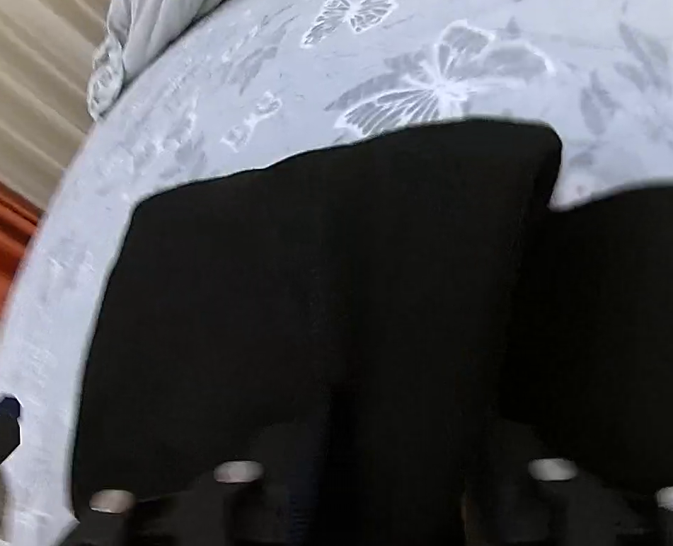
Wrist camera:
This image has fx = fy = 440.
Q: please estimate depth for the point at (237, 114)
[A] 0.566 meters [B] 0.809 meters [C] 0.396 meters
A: C
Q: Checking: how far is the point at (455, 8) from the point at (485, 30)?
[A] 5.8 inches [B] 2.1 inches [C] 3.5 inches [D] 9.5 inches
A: B
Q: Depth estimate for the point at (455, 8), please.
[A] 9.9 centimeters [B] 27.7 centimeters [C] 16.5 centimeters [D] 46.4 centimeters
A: B
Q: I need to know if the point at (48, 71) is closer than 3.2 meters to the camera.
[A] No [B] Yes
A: B
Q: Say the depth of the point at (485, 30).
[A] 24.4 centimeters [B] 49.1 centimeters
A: A
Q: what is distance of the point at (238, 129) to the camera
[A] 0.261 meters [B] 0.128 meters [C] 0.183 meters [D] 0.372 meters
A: D
